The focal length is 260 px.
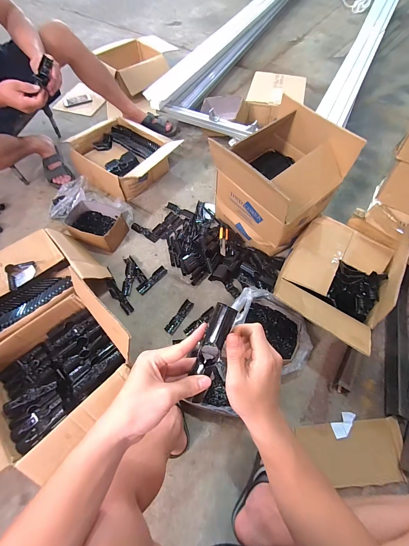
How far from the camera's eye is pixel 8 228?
1.070 m

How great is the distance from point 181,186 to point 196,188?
7.6cm

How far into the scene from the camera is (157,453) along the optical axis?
482 mm

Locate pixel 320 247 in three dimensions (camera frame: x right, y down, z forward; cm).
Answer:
(38.8, -8.3, 86.4)

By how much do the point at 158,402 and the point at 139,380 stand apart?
0.115ft

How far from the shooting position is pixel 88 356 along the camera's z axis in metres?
0.698

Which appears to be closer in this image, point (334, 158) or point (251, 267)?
point (334, 158)

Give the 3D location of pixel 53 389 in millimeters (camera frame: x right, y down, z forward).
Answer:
(-406, 312, 696)

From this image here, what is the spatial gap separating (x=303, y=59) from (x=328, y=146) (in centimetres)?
141.4

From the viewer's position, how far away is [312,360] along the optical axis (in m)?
0.815

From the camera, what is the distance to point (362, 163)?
48.66 inches

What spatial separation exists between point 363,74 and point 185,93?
873mm

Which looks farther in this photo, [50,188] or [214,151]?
[50,188]

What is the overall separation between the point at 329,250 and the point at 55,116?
1.620 m

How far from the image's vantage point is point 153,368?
0.317 meters

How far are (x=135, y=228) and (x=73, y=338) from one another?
49.4 cm

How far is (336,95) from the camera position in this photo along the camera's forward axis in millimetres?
1170

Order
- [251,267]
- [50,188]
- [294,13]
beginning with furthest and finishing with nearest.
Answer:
[294,13] > [50,188] > [251,267]

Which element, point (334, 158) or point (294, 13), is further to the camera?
point (294, 13)

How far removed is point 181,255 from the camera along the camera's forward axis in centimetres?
95.6

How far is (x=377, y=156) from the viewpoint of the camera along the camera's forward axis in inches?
46.34

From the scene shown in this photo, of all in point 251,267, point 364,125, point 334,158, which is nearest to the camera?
point 334,158

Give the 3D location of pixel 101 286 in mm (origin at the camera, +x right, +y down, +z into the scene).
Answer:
(-367, 48, 923)
